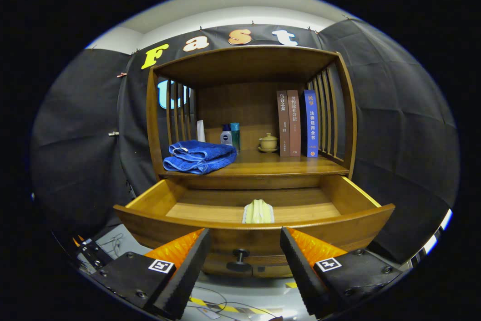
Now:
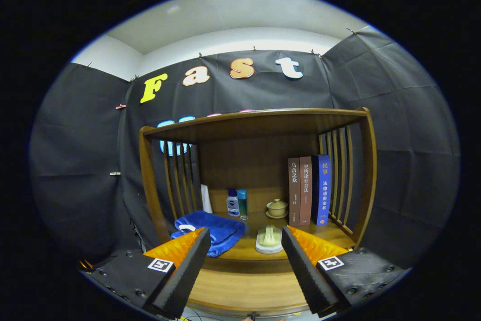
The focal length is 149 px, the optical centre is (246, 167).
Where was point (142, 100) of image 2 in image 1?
[143, 67]
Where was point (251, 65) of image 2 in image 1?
[249, 34]
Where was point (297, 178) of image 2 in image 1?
[286, 107]
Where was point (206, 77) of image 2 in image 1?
[206, 44]
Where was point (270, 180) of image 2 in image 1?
[262, 118]
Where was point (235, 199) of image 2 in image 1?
[229, 133]
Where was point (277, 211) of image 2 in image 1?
[268, 143]
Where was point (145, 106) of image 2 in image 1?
[146, 71]
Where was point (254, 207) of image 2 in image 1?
[247, 146]
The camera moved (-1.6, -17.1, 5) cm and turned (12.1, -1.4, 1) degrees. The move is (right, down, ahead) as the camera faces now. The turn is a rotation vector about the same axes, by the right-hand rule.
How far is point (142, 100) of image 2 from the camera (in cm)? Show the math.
In image 1: (143, 67)
Lens distortion: too large to triangulate
Estimated depth ≈ 95.8 cm
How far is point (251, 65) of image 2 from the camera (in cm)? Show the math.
In image 1: (249, 34)
Lens distortion: too large to triangulate
Estimated depth ≈ 90.0 cm
